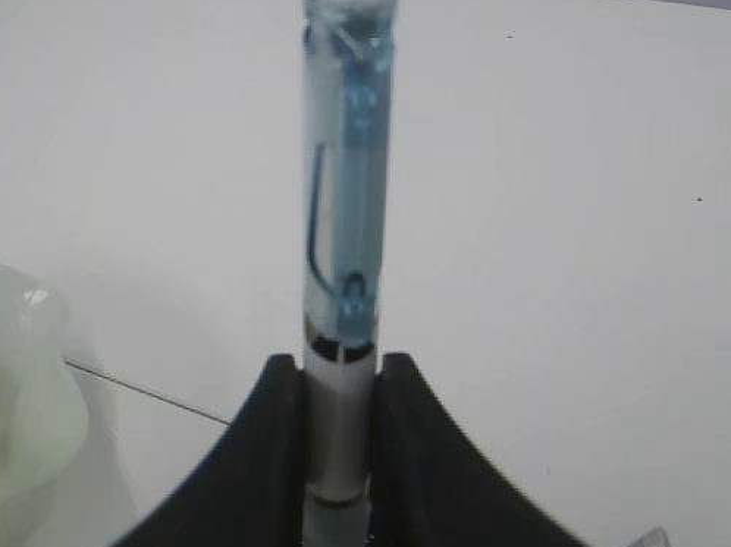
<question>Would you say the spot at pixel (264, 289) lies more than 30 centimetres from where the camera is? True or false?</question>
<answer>True.</answer>
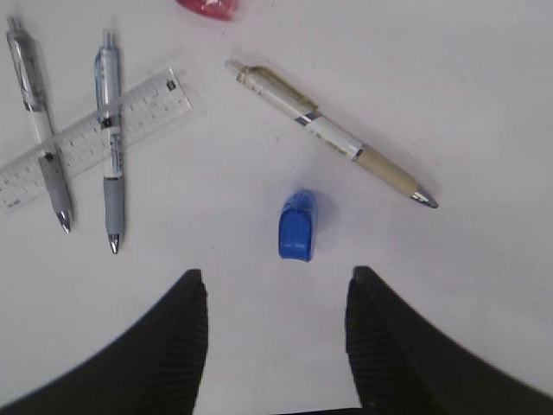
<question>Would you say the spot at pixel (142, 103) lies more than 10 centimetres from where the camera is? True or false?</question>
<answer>True.</answer>
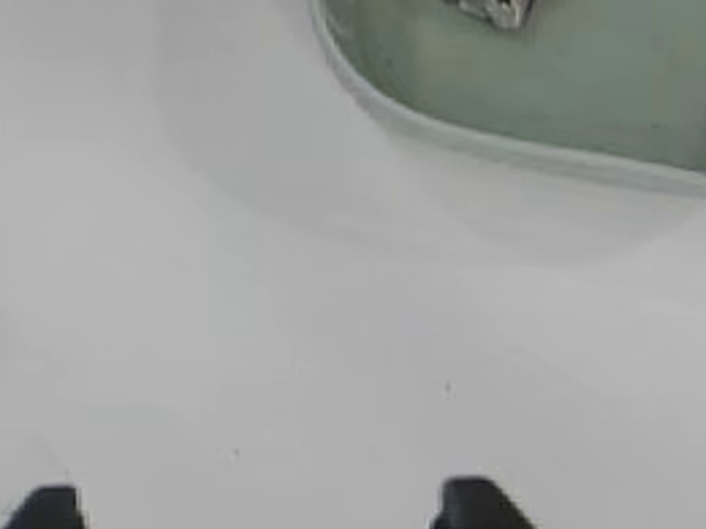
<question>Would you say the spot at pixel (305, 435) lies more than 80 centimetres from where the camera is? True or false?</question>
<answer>False.</answer>
